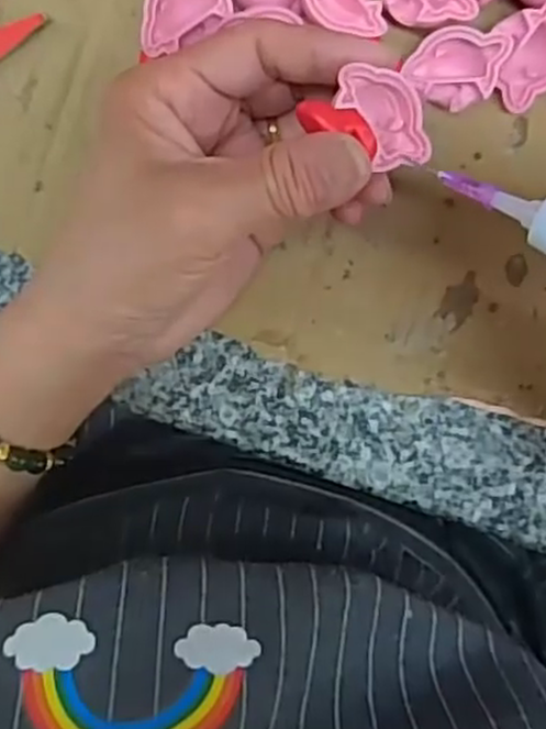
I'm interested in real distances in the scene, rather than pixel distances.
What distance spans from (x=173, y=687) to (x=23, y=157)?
0.584 ft

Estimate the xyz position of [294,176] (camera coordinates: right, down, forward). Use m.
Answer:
(0.006, -0.053, 0.219)

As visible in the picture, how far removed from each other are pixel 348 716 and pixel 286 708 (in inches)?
0.86

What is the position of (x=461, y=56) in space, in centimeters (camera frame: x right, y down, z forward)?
(6.7, -11.0, 27.6)

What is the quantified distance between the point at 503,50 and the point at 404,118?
6.1cm

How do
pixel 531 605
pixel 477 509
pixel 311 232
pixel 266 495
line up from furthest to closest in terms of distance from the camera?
pixel 531 605 > pixel 266 495 > pixel 477 509 > pixel 311 232

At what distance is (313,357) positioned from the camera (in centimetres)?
30.7

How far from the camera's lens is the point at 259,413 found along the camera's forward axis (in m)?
0.31

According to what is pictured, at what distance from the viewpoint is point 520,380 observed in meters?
0.32

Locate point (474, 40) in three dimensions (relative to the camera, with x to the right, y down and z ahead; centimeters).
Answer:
(6.9, -11.3, 26.9)

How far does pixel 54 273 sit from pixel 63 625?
10.0 centimetres

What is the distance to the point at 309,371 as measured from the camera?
309 millimetres

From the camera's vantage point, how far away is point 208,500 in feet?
1.18

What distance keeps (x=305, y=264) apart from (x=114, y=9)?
11.4 cm

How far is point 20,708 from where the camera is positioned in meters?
0.22

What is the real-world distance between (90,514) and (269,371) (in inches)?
4.64

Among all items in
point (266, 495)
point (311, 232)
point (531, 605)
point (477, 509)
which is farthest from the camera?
point (531, 605)

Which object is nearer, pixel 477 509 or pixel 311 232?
pixel 311 232

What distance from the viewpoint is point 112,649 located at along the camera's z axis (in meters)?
0.23

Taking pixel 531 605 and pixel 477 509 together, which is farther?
pixel 531 605

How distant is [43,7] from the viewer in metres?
0.27

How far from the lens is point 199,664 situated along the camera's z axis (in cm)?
23.4
